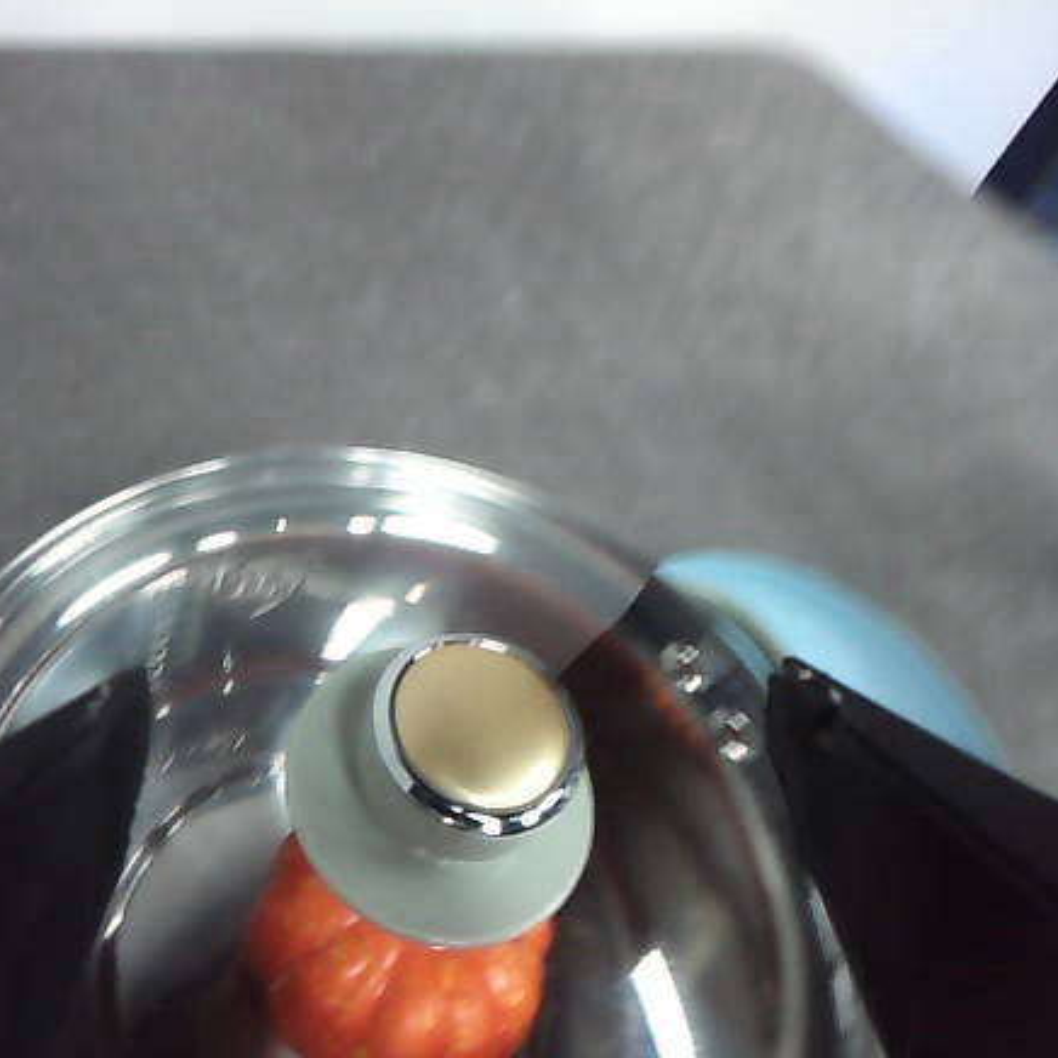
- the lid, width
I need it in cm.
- Close to 6.3 cm.
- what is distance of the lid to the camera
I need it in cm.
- Somewhere near 22.6 cm.
